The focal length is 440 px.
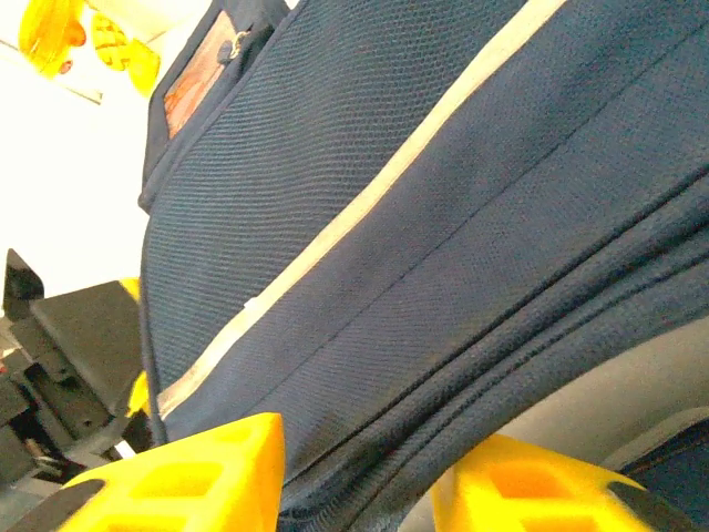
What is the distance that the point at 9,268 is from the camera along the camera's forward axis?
226 millimetres

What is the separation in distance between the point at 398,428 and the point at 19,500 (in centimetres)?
17.6

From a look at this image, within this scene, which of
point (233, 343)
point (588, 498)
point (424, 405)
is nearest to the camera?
point (588, 498)

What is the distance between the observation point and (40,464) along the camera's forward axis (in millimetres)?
155

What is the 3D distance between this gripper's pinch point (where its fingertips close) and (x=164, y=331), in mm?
102

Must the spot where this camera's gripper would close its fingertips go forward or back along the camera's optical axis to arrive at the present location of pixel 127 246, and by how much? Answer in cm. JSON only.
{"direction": "forward", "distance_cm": 37.2}

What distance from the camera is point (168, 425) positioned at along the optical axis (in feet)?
0.50

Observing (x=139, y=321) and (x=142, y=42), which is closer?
(x=139, y=321)

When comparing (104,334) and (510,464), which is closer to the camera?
(510,464)

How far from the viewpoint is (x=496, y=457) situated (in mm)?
72

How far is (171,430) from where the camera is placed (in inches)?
5.98

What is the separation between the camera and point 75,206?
1.898 ft

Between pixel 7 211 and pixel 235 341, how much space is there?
603mm

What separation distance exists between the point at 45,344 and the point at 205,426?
0.299ft

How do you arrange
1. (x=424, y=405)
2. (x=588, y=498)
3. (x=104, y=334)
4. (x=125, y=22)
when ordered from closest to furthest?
(x=588, y=498) < (x=424, y=405) < (x=104, y=334) < (x=125, y=22)

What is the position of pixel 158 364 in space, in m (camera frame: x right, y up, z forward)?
(-0.073, -0.035, 0.163)

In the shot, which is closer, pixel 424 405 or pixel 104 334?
pixel 424 405

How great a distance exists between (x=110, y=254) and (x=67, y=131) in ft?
0.87

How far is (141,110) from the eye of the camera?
1.670 feet

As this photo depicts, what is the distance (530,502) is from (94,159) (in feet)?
2.12

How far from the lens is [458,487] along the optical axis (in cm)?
6.9

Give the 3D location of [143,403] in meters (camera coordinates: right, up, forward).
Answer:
(-0.090, -0.057, 0.184)

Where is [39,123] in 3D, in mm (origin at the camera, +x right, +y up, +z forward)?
(-432, 200, 592)

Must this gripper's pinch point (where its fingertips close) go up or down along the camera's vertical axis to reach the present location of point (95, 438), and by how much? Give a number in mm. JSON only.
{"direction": "down", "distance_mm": 30}

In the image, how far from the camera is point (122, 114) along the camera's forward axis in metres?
0.54

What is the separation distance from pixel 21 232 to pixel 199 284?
0.57 meters

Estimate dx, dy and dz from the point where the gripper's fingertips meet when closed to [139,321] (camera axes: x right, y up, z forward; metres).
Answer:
(-0.092, 0.014, 0.091)
